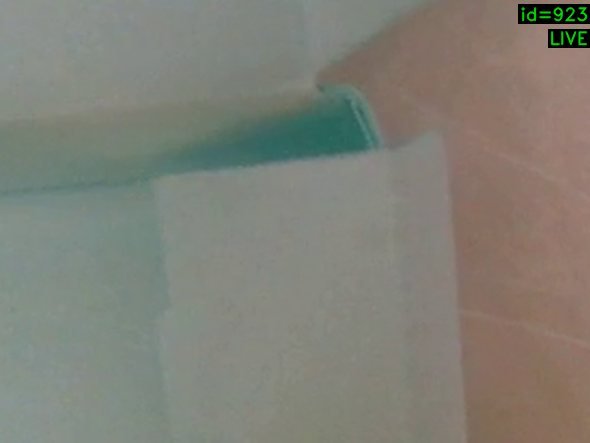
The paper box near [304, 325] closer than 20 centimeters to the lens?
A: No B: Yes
B
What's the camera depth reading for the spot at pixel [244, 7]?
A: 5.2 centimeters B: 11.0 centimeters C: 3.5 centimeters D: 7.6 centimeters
B
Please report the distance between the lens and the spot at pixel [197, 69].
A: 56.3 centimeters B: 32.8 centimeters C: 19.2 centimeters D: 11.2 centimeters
D
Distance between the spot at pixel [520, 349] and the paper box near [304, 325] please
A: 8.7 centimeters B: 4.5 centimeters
B
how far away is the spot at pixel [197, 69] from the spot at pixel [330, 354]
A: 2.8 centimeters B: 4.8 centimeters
B
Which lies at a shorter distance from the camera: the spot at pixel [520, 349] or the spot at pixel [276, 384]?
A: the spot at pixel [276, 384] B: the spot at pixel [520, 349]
A
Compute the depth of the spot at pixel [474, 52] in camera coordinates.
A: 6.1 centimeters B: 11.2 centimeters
B
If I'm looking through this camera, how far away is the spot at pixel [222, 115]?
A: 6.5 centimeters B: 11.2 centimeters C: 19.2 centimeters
B
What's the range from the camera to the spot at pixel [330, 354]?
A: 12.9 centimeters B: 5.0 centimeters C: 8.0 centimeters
C
